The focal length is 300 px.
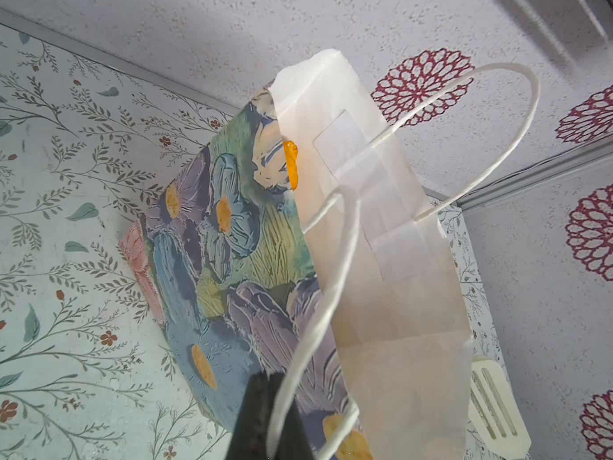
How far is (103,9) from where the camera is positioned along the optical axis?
35.2 cm

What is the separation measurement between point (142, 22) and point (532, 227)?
956 millimetres

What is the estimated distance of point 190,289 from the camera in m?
0.224

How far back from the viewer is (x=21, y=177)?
285mm

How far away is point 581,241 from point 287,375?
93.1 cm

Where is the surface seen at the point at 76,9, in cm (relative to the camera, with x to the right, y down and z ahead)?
(-30.1, -27.1, 34.6)

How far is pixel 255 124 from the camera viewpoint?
6.04 inches

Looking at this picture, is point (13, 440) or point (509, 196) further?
point (509, 196)

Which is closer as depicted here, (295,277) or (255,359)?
(295,277)

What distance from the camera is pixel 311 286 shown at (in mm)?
134

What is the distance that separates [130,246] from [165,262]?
3.56 inches

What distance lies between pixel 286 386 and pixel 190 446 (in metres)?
0.318

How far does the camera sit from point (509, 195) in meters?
0.888

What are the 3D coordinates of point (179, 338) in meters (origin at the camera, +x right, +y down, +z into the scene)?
(-0.124, 0.098, 0.279)

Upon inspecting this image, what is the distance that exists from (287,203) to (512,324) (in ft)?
2.946

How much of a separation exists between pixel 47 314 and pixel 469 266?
2.843 feet

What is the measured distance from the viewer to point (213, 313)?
20.4cm

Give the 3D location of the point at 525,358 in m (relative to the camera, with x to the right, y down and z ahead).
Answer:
(0.519, 0.288, 0.802)

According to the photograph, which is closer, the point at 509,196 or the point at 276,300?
the point at 276,300

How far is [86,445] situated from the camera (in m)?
0.264

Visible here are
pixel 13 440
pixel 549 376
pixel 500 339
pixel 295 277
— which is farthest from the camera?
pixel 500 339

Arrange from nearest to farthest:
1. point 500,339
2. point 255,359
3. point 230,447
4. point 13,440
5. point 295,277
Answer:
1. point 230,447
2. point 295,277
3. point 255,359
4. point 13,440
5. point 500,339

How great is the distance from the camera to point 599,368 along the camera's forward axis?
0.720 metres
